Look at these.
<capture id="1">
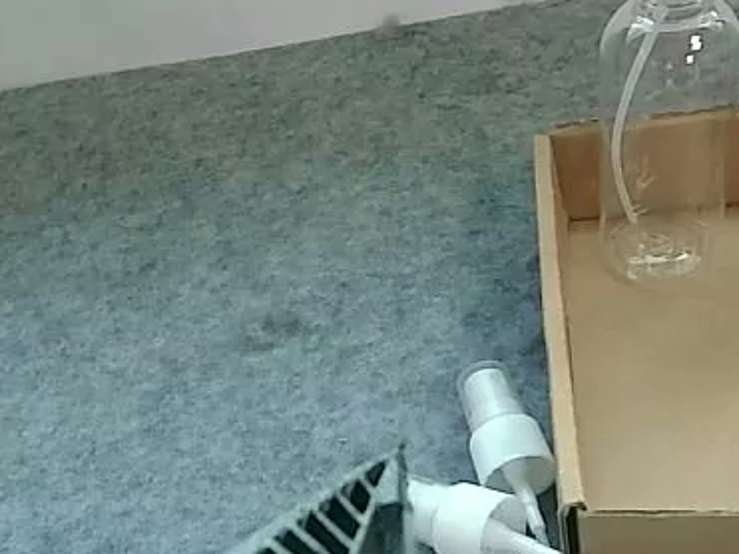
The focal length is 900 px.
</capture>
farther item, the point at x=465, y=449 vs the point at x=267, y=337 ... The point at x=267, y=337
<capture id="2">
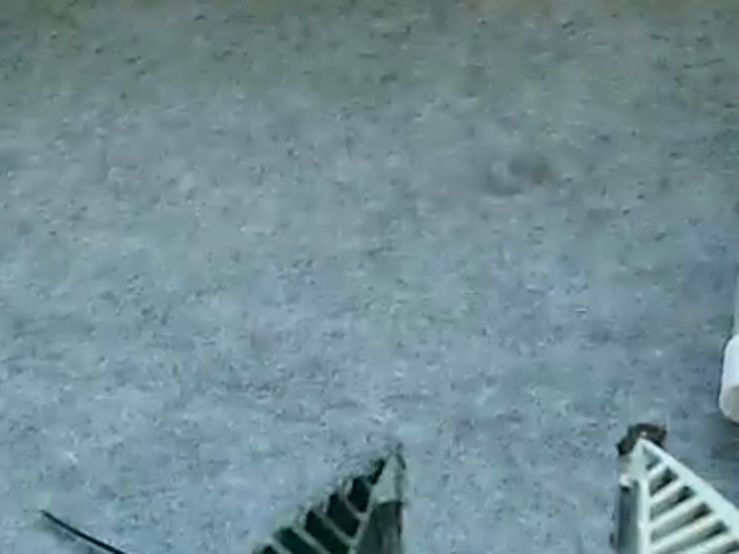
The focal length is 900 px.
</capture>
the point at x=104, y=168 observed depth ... 340mm
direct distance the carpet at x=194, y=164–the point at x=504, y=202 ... 115mm
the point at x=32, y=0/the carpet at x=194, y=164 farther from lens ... The point at x=32, y=0
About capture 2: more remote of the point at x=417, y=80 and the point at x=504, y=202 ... The point at x=417, y=80
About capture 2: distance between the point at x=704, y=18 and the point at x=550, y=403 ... 171mm
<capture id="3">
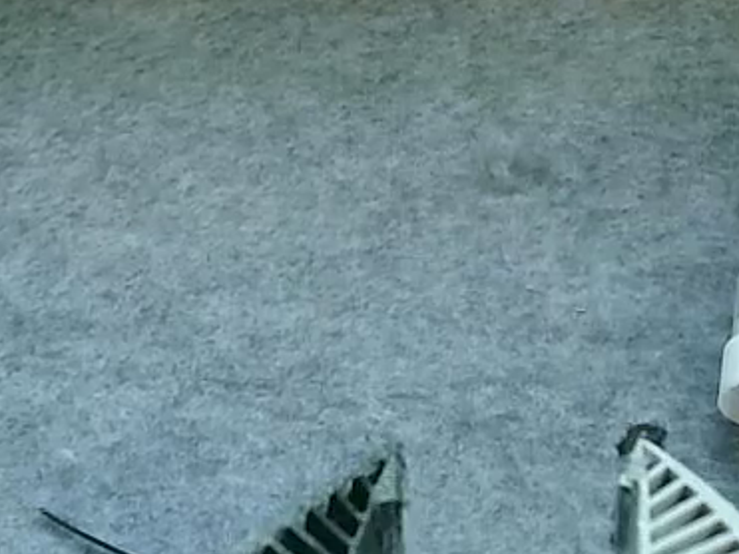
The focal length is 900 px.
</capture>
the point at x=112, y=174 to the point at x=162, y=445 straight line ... 119mm
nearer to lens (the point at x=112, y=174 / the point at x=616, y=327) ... The point at x=616, y=327
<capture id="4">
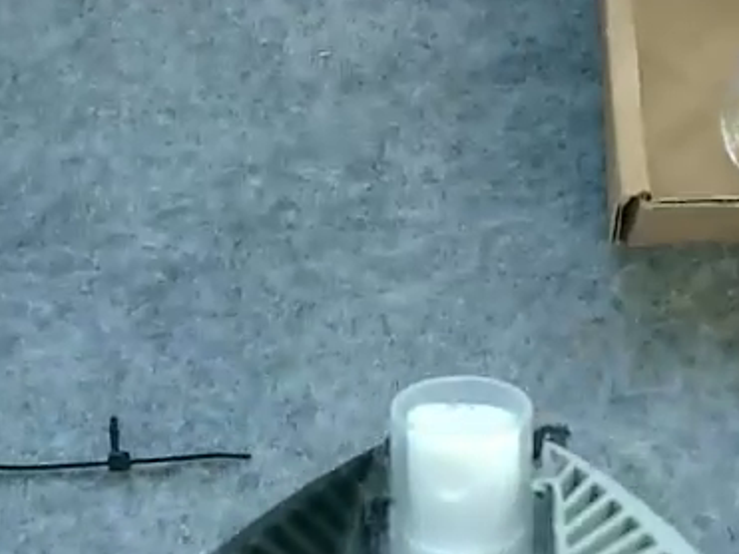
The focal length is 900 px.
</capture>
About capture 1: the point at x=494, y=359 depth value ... 300mm
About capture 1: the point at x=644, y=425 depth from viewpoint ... 268mm
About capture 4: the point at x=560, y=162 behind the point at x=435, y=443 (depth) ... 101mm
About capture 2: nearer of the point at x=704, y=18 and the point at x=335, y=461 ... The point at x=335, y=461
